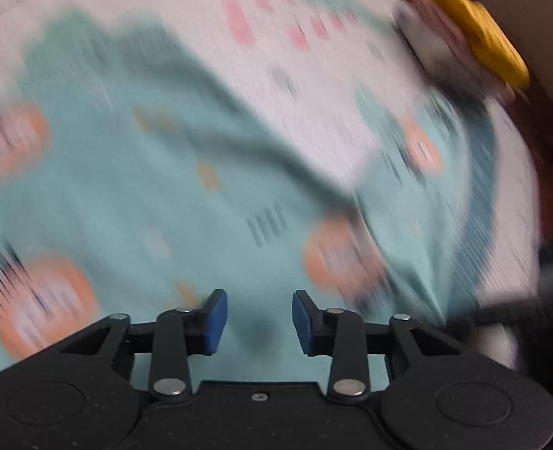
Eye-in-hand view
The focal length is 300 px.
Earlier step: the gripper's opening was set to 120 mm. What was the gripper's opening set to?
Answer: 120 mm
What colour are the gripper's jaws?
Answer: Black
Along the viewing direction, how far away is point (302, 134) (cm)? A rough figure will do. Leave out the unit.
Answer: 22
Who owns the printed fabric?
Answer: The photo doesn't show who owns it, so I can't tell.
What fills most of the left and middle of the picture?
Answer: It is a blurry teal printed cloth or garment with orange and white round patches.
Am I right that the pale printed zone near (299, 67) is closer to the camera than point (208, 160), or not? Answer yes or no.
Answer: No
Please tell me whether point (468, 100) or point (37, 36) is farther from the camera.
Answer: point (468, 100)
